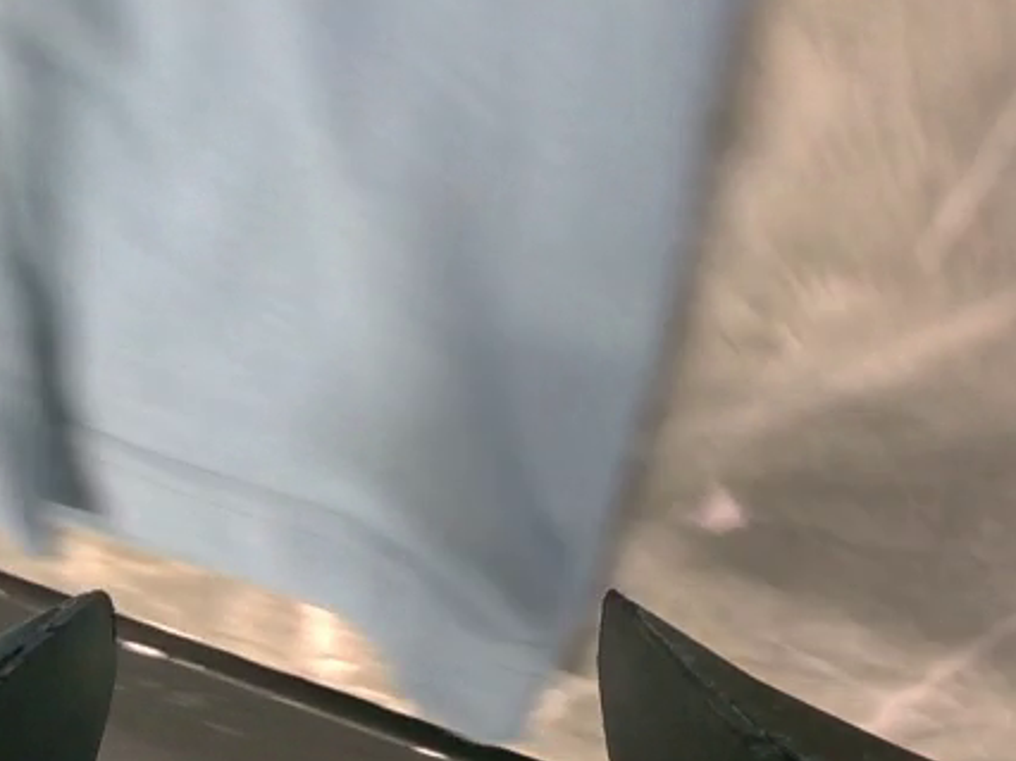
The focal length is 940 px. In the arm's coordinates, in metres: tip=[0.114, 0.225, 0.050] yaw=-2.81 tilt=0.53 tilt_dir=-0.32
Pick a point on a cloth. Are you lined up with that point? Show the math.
Cloth: pixel (258, 251)
Where the gripper would land: (449, 497)
Gap right in the image ≈ -0.038 m
Gap up in the image ≈ 0.044 m
Image right, in the arm's axes = (cos(yaw), sin(yaw)) = (cos(-2.81), sin(-2.81)) = (-0.946, -0.326)
Image up, in the arm's axes = (-sin(yaw), cos(yaw)) = (0.326, -0.946)
Move = gap right × image right + gap up × image up = -0.038 × (-0.946, -0.326) + 0.044 × (0.326, -0.946) = (0.050, -0.029) m
New position = tip + move = (0.114, 0.225) + (0.050, -0.029) = (0.164, 0.196) m
Length of the move = √(0.050² + (-0.029)²) = 0.058 m
Lined up (within 0.02 m)? 0.058 ≥ 0.02, so no
